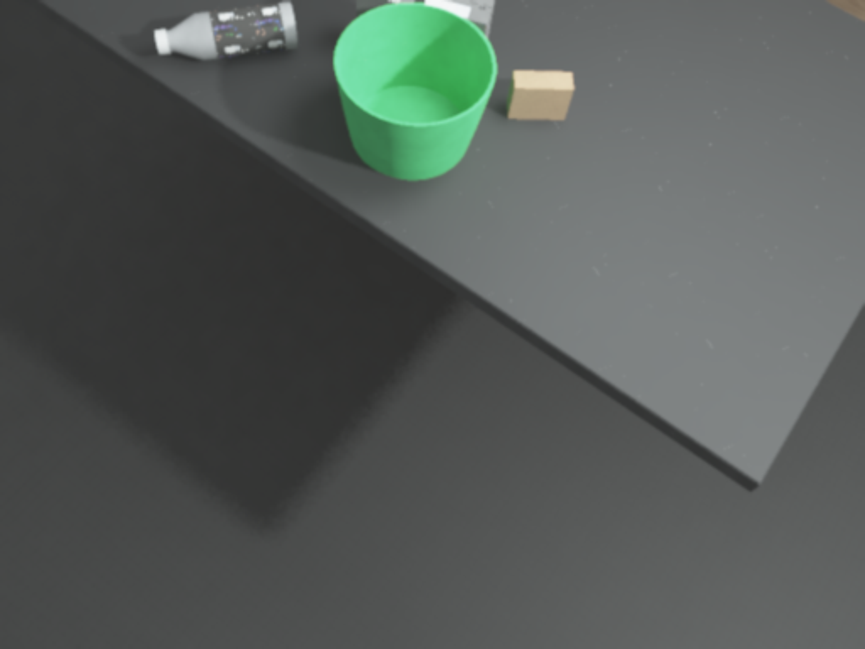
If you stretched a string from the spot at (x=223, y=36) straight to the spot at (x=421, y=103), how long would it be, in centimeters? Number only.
27
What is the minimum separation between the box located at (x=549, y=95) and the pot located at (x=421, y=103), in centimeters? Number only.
5
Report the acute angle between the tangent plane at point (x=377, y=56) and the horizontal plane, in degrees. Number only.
82
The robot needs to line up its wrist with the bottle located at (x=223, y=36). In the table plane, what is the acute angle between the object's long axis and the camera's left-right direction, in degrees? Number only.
14
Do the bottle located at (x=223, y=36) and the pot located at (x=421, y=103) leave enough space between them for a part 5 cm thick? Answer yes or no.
Yes.
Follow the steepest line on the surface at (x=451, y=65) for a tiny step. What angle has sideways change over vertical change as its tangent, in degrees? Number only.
9
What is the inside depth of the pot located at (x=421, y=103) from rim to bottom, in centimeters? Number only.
13
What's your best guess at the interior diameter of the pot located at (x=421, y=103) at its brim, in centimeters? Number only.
18
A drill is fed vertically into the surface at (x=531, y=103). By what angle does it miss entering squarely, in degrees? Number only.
90
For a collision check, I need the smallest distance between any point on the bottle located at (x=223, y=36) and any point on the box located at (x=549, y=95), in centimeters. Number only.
29
